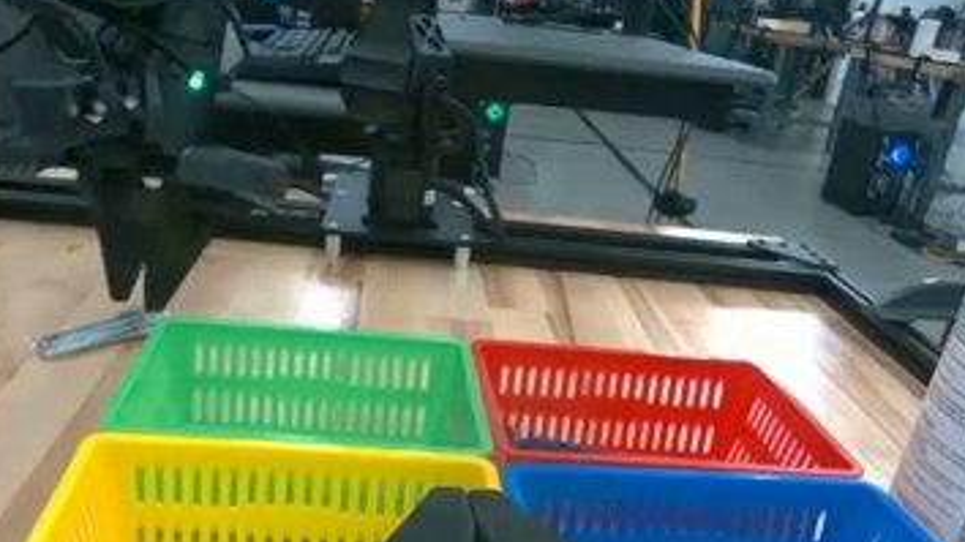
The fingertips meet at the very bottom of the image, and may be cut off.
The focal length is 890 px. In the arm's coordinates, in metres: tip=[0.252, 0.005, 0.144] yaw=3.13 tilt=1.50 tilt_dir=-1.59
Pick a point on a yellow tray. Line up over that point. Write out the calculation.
Yellow tray: at (205, 537)
Where the gripper would land: below the picture
Gap right in the picture ≈ -0.070 m
Gap up in the picture ≈ 0.192 m
Picture right, in the arm's axes = (cos(yaw), sin(yaw)) = (cos(3.13), sin(3.13)) = (-1.000, 0.012)
Picture up, in the arm's axes = (-sin(yaw), cos(yaw)) = (-0.012, -1.000)
Move = gap right × picture right + gap up × picture up = -0.070 × (-1.000, 0.012) + 0.192 × (-0.012, -1.000) = (0.068, -0.193) m
New position = tip + move = (0.252, 0.005) + (0.068, -0.193) = (0.320, -0.188) m
Length of the move = √(0.068² + (-0.193)²) = 0.205 m
Lined up before the move (within 0.02 m)? 0.205 ≥ 0.02, so no
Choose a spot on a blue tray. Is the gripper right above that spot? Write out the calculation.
Blue tray: at (696, 532)
Where the gripper would land: below the picture
Gap right in the picture ≈ 0.122 m
Gap up in the picture ≈ 0.199 m
Picture right, in the arm's axes = (cos(yaw), sin(yaw)) = (cos(3.13), sin(3.13)) = (-1.000, 0.012)
Picture up, in the arm's axes = (-sin(yaw), cos(yaw)) = (-0.012, -1.000)
Move = gap right × picture right + gap up × picture up = 0.122 × (-1.000, 0.012) + 0.199 × (-0.012, -1.000) = (-0.124, -0.198) m
New position = tip + move = (0.252, 0.005) + (-0.124, -0.198) = (0.128, -0.193) m
Length of the move = √((-0.124)² + (-0.198)²) = 0.234 m
Lined up (within 0.02 m)? 0.234 ≥ 0.02, so no
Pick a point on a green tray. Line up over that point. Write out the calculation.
Green tray: at (230, 379)
Where the gripper would land: below the picture
Gap right in the picture ≈ -0.081 m
Gap up in the picture ≈ 0.307 m
Picture right, in the arm's axes = (cos(yaw), sin(yaw)) = (cos(3.13), sin(3.13)) = (-1.000, 0.012)
Picture up, in the arm's axes = (-sin(yaw), cos(yaw)) = (-0.012, -1.000)
Move = gap right × picture right + gap up × picture up = -0.081 × (-1.000, 0.012) + 0.307 × (-0.012, -1.000) = (0.077, -0.308) m
New position = tip + move = (0.252, 0.005) + (0.077, -0.308) = (0.329, -0.303) m
Length of the move = √(0.077² + (-0.308)²) = 0.317 m
Lined up before the move (within 0.02 m)? 0.317 ≥ 0.02, so no
